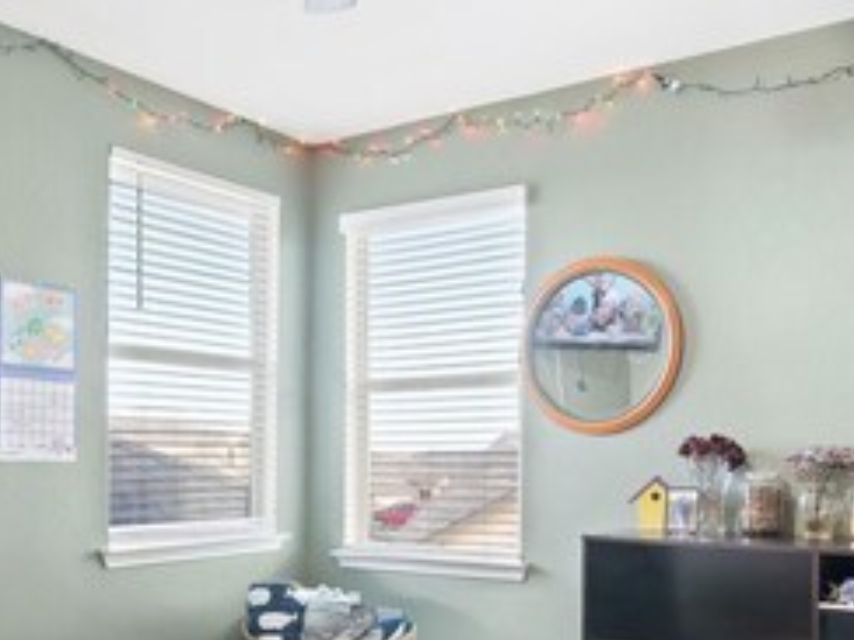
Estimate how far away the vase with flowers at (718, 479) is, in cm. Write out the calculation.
Edges: (708, 433), (729, 537)
True size ≈ 37.9 cm
Apparent size = √((729 − 708)² + (537 − 433)²) = 106 px
Focal length ≈ 1040 px
Depth = focal length × true size ÷ apparent size = 1040 × 37.9 ÷ 106 = 371.8 cm
